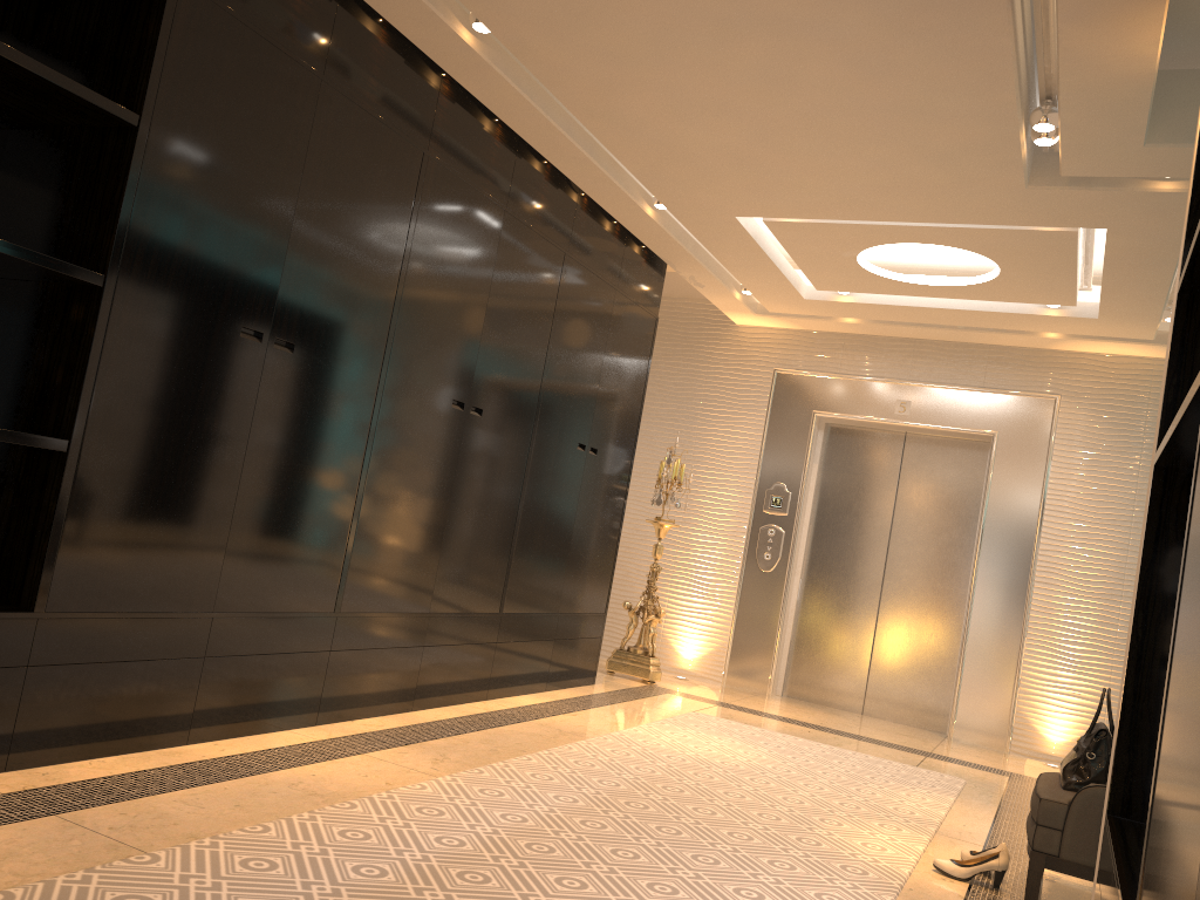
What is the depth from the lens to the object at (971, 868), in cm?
350.2
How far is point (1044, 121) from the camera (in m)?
3.810
